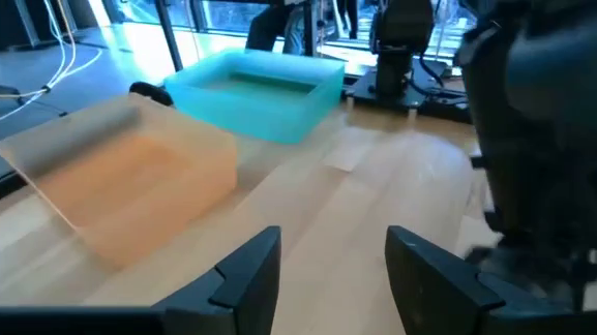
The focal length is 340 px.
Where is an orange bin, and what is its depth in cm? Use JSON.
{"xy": [129, 165], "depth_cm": 47.7}
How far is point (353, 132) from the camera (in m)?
0.52
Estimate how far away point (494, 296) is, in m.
0.06
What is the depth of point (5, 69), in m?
3.44
